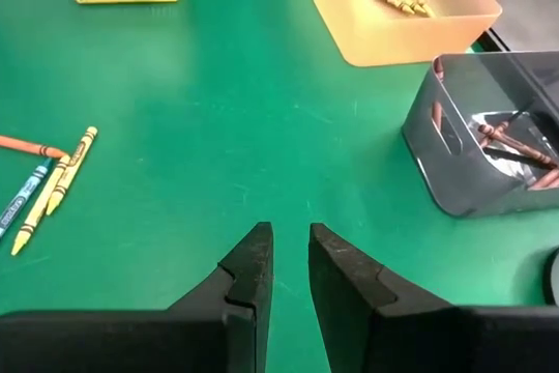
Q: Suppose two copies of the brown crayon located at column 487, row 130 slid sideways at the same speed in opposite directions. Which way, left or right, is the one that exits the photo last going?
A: Left.
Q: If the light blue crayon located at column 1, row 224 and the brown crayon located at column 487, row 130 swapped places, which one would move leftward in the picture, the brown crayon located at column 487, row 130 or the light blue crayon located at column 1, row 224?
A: The brown crayon.
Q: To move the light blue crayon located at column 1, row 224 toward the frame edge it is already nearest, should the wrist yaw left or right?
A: Right.
